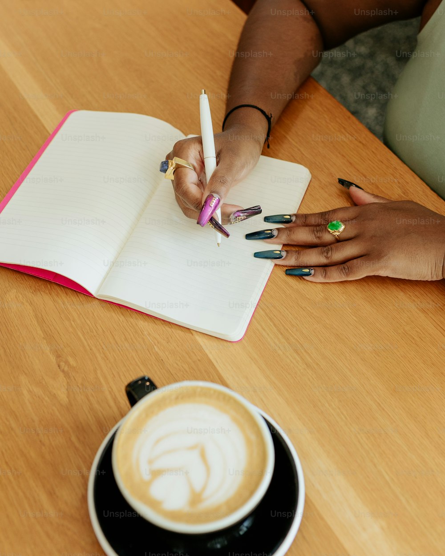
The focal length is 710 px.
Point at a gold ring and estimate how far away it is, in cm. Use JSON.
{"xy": [173, 166], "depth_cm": 59.5}
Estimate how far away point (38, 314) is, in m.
0.564
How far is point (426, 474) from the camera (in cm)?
49.7
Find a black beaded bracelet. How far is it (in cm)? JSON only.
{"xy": [257, 108], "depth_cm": 65.7}
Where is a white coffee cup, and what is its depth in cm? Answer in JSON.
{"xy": [193, 457], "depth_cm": 43.5}
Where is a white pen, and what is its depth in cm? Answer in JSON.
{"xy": [208, 146], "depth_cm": 59.7}
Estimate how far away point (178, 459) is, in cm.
43.5
